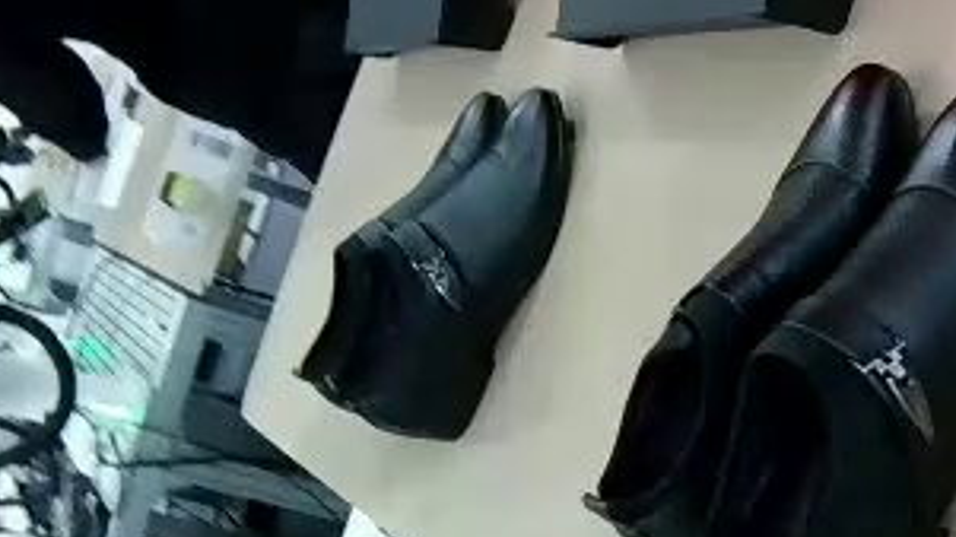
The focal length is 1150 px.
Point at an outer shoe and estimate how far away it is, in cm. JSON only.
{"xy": [462, 262], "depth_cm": 80.1}
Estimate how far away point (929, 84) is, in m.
0.562
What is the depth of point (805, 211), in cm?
54.0
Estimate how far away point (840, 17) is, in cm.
62.4
